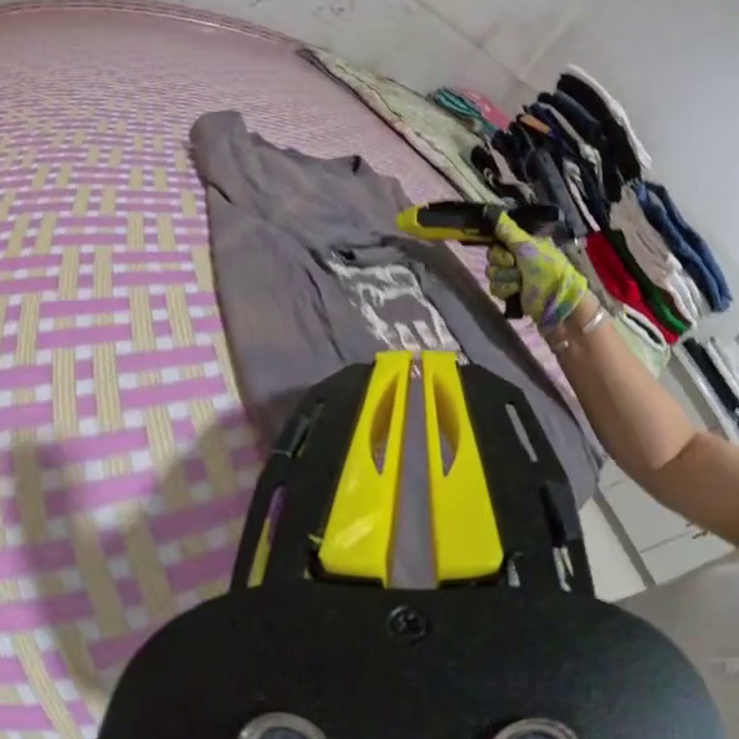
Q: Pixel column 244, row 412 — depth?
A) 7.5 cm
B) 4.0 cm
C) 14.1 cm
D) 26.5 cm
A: D
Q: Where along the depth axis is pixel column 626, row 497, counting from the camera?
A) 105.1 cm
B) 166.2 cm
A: B
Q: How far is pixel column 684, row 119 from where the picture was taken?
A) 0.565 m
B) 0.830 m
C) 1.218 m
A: C
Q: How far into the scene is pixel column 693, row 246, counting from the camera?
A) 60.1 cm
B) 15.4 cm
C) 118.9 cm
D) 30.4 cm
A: A
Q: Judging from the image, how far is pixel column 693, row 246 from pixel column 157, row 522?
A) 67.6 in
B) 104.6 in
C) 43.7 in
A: C
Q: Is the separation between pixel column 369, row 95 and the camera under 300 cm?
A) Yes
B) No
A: A
